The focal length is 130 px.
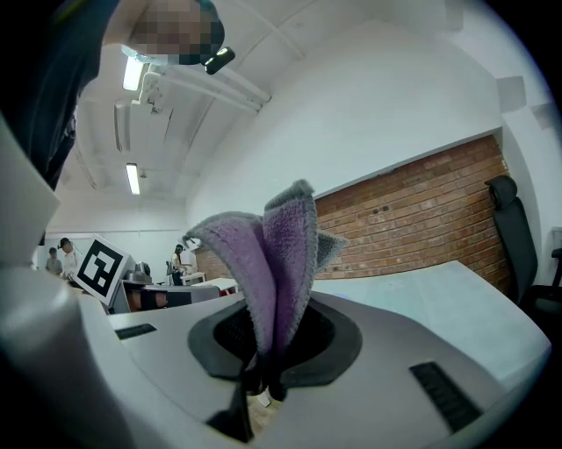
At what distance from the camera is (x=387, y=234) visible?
0.731m

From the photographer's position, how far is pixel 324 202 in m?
1.039

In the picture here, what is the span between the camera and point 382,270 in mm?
739

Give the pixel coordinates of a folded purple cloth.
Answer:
(268, 264)

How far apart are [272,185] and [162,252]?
3772 mm

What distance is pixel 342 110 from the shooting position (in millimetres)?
748

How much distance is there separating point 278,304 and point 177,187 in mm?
4172

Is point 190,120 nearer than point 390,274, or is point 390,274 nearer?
point 390,274

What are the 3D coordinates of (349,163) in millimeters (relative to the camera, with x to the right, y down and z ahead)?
(452, -384, 771)

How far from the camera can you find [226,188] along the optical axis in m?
1.831

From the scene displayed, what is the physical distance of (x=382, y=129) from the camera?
602 mm

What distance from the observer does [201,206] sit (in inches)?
101.28

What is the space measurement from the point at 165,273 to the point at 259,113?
422.0 centimetres

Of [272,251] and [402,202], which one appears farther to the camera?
[402,202]

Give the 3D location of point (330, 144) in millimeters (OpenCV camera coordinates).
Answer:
(363, -560, 841)

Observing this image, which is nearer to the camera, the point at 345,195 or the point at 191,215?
the point at 345,195

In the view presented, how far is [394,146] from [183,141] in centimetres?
286.1

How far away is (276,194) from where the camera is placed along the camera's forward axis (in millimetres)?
1193
